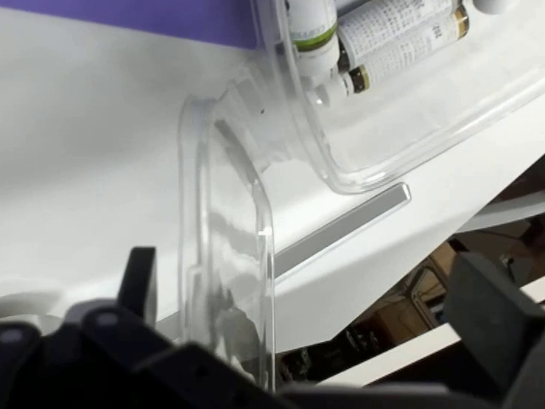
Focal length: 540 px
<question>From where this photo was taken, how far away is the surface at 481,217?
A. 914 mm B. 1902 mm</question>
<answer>A</answer>
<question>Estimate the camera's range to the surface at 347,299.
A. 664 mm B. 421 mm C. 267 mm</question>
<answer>A</answer>
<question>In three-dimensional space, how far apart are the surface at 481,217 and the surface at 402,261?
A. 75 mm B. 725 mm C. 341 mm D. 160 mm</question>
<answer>C</answer>
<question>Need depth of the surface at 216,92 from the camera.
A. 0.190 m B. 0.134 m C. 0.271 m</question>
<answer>C</answer>
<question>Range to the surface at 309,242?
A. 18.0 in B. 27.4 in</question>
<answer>A</answer>
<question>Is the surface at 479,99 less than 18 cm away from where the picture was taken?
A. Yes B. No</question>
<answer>B</answer>
